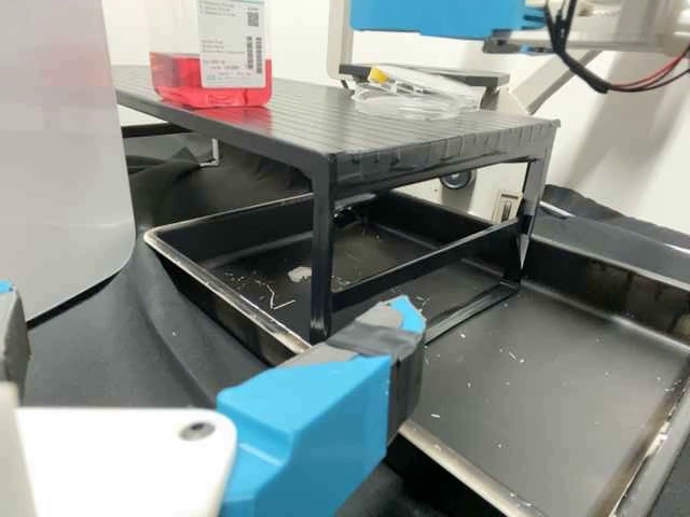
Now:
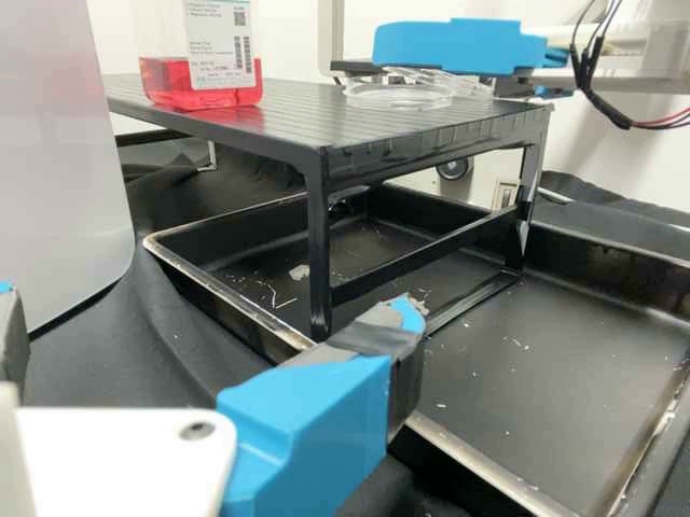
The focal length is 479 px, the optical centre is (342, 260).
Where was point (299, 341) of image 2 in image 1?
[297, 345]
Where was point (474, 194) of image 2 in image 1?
[475, 205]
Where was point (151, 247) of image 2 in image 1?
[152, 241]
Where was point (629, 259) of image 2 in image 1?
[626, 277]
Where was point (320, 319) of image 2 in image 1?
[320, 323]
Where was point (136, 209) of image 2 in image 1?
[137, 202]
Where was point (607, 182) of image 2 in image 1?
[607, 199]
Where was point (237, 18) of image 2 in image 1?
[251, 19]
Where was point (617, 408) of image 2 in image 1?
[609, 427]
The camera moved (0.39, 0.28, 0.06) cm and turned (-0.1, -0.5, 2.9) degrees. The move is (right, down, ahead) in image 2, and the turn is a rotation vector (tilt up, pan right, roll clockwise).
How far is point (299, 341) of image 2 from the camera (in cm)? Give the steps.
Same point in image 1: (297, 345)
Lens distortion: small
Corrected for the turn = (297, 345) rotated by (0.1, 0.5, -2.9) degrees = (306, 346)
Parallax in x = 306 − 299 = 7 px, too small to triangulate
Depth ≈ 27.0 cm
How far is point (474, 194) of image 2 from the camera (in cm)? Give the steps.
Same point in image 1: (475, 205)
Lens distortion: small
Corrected for the turn = (475, 205) rotated by (0.1, 0.5, -2.9) degrees = (477, 197)
Parallax in x = 477 − 474 = 3 px, too small to triangulate
Depth ≈ 55.5 cm
